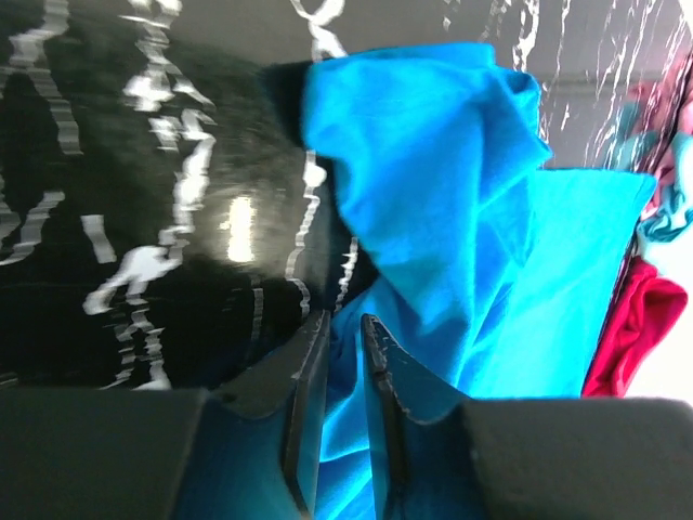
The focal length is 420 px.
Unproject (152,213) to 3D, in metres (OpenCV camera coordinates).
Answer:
(-0.047, -0.012, 0.100)

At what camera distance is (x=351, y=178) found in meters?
0.136

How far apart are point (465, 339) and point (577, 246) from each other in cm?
26.0

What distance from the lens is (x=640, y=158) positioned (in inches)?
18.25

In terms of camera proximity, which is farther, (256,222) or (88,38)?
(256,222)

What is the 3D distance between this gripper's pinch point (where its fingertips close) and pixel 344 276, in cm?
1.7

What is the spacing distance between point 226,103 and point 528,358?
0.328m

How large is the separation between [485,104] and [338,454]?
0.136 meters

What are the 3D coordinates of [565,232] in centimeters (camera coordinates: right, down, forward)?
(17.0, -2.5, 32.8)

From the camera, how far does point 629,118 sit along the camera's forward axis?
15.05 inches

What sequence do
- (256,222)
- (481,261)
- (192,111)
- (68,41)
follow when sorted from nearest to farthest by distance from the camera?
(68,41)
(192,111)
(256,222)
(481,261)

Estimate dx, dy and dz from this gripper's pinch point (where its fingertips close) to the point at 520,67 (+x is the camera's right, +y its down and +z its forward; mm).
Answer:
(88, -117, 60)

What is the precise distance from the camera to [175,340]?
4.49 inches

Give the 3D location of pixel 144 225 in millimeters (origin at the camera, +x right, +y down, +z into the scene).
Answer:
(-48, -9, 99)

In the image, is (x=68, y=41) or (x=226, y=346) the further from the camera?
(x=226, y=346)

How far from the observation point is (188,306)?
0.114 metres

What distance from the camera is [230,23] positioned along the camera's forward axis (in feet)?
0.330

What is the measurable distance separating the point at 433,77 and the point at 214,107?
74mm

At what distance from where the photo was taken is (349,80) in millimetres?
124

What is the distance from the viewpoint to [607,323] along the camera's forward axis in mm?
602

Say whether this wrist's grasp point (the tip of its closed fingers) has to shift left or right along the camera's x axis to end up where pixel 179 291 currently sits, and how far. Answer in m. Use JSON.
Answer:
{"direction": "left", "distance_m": 0.042}

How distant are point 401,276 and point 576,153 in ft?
0.758

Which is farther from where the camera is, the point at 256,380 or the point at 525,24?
the point at 525,24

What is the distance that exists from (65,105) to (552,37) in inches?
9.33

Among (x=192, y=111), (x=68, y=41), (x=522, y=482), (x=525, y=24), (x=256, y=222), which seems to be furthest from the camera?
(x=525, y=24)

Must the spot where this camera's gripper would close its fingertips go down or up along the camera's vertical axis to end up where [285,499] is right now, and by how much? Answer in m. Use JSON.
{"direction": "down", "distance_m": 0.020}

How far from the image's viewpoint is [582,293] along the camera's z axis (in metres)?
0.422
